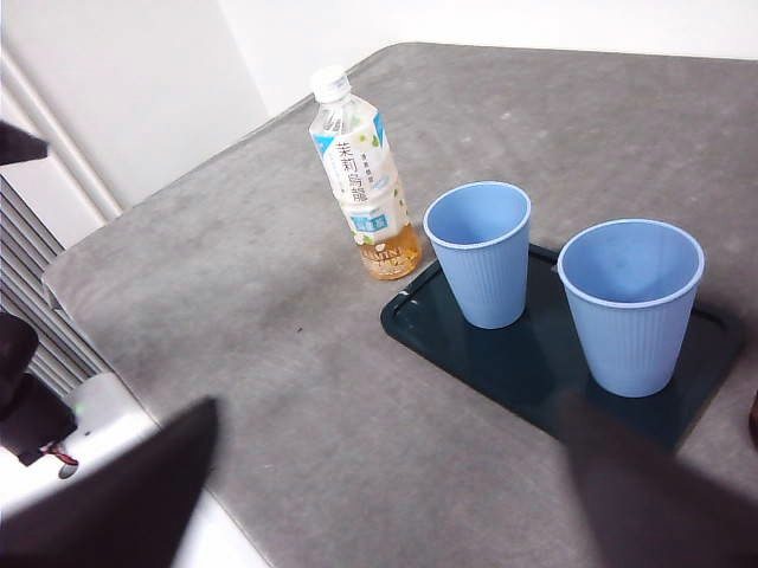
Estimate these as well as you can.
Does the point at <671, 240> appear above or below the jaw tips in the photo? Above.
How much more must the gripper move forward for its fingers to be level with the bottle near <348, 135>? 0.340 m.
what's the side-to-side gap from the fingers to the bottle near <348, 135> 0.032 m left.
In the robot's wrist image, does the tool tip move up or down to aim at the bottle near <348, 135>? Up.
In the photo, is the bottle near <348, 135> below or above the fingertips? Above.
